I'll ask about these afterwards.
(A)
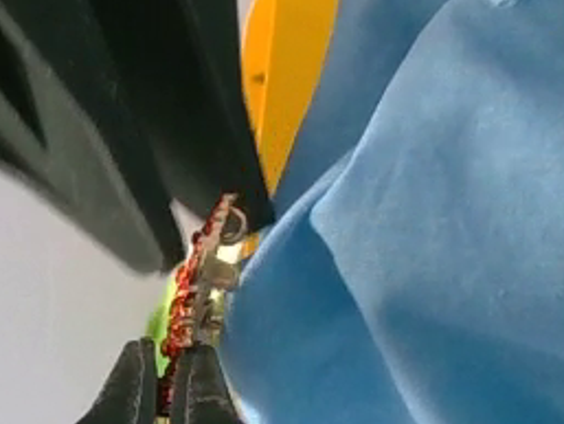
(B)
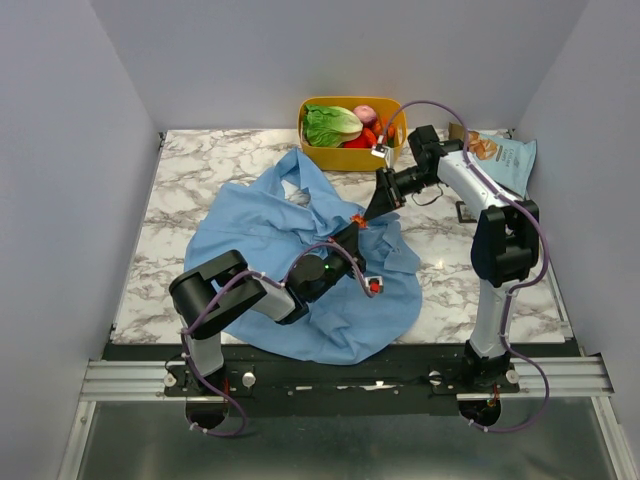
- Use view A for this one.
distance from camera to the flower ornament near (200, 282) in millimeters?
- Roughly 141 millimetres.
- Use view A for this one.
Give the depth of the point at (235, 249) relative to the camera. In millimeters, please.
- Roughly 152 millimetres.
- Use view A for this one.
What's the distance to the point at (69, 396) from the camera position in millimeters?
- Roughly 608 millimetres.
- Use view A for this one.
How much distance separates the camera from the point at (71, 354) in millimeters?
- Roughly 607 millimetres.
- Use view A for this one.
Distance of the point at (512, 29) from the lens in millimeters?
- Roughly 139 millimetres.
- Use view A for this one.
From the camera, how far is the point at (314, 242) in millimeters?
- Roughly 162 millimetres.
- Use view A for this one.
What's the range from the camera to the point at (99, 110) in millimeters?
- Roughly 151 millimetres.
